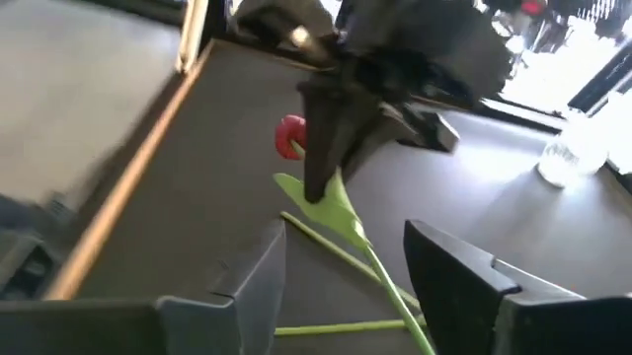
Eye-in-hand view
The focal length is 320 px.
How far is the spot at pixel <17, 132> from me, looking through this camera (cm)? 30
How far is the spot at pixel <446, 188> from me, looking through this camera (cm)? 42
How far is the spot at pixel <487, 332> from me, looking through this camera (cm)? 6
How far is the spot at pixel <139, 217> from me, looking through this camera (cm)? 28
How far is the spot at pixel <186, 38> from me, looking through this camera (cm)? 44
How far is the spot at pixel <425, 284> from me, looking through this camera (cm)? 9
